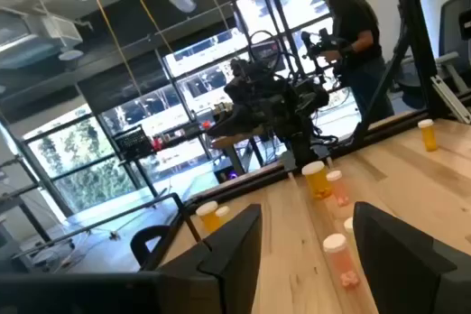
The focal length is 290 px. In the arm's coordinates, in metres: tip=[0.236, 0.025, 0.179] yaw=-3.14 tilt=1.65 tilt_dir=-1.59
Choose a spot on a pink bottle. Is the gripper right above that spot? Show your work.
Pink bottle: pixel (336, 248)
Where the gripper would land: below the picture
Error right in the picture ≈ -0.001 m
Error up in the picture ≈ 0.187 m
Picture right, in the arm's axes = (cos(yaw), sin(yaw)) = (cos(-3.14), sin(-3.14)) = (-1.000, -0.002)
Picture up, in the arm's axes = (-sin(yaw), cos(yaw)) = (0.002, -1.000)
Move = error right · picture right + error up · picture up = -0.001 · (-1.000, -0.002) + 0.187 · (0.002, -1.000) = (0.001, -0.187) m
Goal = tip + move = (0.236, 0.025) + (0.001, -0.187) = (0.237, -0.162) m
Length of the move = √(0.001² + (-0.187)²) = 0.187 m
Lined up (within 0.02 m)? 0.187 ≥ 0.02, so no
